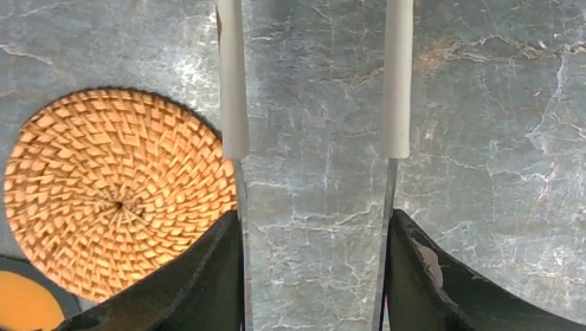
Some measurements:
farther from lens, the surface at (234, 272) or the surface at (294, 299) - the surface at (294, 299)
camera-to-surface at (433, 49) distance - 22.0 cm
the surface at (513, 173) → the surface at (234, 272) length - 16.8 cm
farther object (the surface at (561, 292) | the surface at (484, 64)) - the surface at (561, 292)
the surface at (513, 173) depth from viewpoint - 24.0 cm
